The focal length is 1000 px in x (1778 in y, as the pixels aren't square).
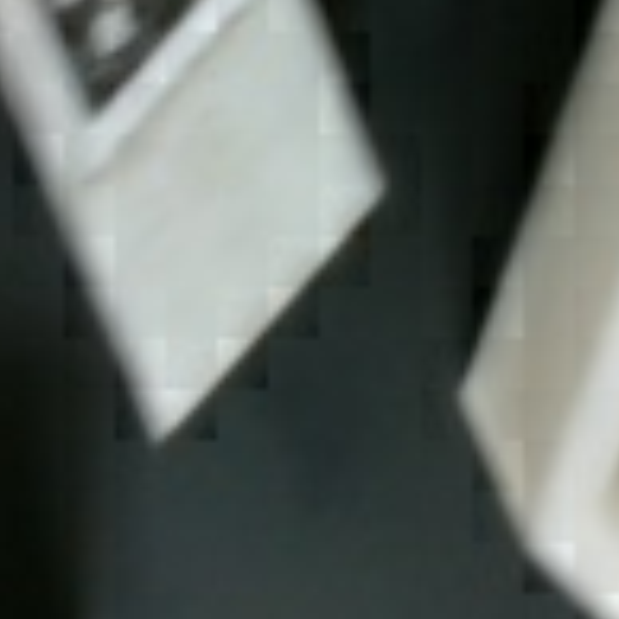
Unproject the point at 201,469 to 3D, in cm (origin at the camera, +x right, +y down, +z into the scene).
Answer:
(-1.6, 1.3, 14.8)

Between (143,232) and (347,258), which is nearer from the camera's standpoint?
(143,232)

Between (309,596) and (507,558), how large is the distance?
3.0 cm

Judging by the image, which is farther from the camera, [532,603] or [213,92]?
[532,603]

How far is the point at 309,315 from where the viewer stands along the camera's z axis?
0.477ft

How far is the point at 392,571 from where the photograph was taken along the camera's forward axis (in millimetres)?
153

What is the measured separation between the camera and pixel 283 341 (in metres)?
0.15

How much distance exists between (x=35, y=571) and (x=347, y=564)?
0.150ft

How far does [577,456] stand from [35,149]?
75 millimetres

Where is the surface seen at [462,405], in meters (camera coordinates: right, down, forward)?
(0.022, 0.008, 0.150)

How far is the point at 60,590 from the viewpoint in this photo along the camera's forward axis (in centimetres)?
14.9

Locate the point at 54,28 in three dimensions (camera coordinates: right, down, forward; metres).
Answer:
(-0.028, -0.017, 0.107)

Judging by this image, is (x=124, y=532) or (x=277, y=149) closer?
(x=277, y=149)

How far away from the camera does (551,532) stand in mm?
120

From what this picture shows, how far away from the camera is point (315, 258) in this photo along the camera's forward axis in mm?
114

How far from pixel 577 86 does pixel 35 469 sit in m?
0.08

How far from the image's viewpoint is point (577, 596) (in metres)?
0.16

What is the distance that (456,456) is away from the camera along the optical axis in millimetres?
151

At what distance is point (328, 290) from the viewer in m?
0.14

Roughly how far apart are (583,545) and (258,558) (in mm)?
50

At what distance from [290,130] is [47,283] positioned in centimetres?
4.7
